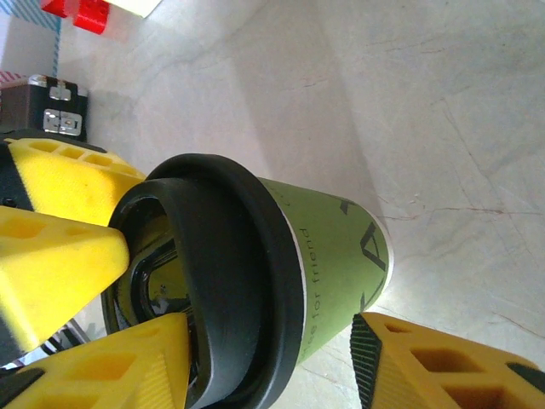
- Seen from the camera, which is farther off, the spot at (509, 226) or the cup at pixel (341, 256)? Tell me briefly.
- The spot at (509, 226), I'd say.
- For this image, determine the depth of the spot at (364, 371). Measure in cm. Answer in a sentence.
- It's roughly 8.3 centimetres from the lens.
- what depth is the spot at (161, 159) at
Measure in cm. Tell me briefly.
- Close to 32.5 centimetres.
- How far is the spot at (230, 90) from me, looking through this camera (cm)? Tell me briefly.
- About 25.9 centimetres from the camera.
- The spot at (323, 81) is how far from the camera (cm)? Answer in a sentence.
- The spot at (323, 81) sits about 20.3 centimetres away.
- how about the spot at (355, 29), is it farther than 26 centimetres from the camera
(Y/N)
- N
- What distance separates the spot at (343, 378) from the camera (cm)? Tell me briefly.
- About 19.3 centimetres from the camera.
